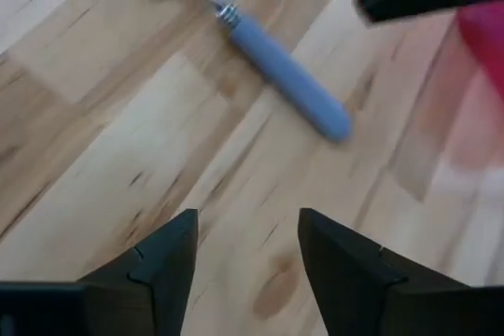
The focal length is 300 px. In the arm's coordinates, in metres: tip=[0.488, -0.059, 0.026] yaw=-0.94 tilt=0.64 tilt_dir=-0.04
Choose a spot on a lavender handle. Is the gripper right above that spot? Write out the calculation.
Lavender handle: at (321, 108)
Spot straight below the gripper: (219, 221)
Offset right in the image ~ 0.055 m
Offset up in the image ~ 0.059 m
Image right, in the arm's axes = (cos(yaw), sin(yaw)) = (cos(-0.94), sin(-0.94)) = (0.590, -0.808)
Image up, in the arm's axes = (-sin(yaw), cos(yaw)) = (0.808, 0.590)
Move = offset right * image right + offset up * image up = 0.055 * (0.590, -0.808) + 0.059 * (0.808, 0.590) = (0.080, -0.010) m
Goal = tip + move = (0.488, -0.059) + (0.080, -0.010) = (0.568, -0.069) m
Length of the move = sqrt(0.080**2 + (-0.010)**2) = 0.081 m
Lined up (within 0.02 m)? 0.081 >= 0.02, so no
